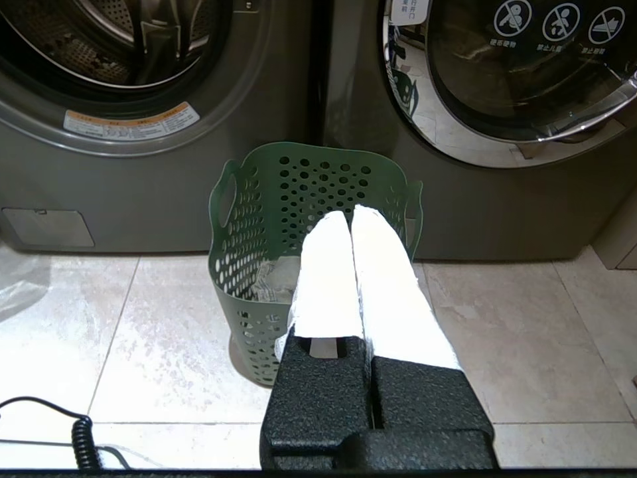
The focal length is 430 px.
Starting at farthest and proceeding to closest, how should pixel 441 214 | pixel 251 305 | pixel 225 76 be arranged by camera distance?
pixel 441 214 > pixel 225 76 > pixel 251 305

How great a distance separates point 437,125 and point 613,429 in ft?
2.218

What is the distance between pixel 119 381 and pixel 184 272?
28.1 cm

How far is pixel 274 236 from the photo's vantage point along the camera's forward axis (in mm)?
982

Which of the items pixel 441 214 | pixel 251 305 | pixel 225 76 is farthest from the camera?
pixel 441 214

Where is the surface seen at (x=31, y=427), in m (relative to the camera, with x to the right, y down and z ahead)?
(-0.506, 0.333, 0.749)

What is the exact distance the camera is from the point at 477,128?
787 millimetres

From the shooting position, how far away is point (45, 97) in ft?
2.522

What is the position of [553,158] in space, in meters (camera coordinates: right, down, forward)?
(0.456, -0.158, 0.837)

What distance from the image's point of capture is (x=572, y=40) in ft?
2.269

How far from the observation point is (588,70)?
73.7cm

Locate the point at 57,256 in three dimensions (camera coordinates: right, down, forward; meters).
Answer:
(-0.623, 0.041, 1.015)

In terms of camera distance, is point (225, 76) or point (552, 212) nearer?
point (225, 76)

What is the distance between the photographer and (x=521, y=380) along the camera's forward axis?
88.9 centimetres

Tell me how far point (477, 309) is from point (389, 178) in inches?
15.66

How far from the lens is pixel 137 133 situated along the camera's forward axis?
814 mm

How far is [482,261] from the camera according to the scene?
1103 mm

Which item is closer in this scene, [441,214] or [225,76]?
[225,76]

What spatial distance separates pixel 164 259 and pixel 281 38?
1.916ft

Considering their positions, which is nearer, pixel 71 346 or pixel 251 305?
pixel 251 305

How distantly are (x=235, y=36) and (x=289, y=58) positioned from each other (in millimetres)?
97

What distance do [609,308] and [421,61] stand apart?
779mm

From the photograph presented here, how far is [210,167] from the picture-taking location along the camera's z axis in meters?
0.867
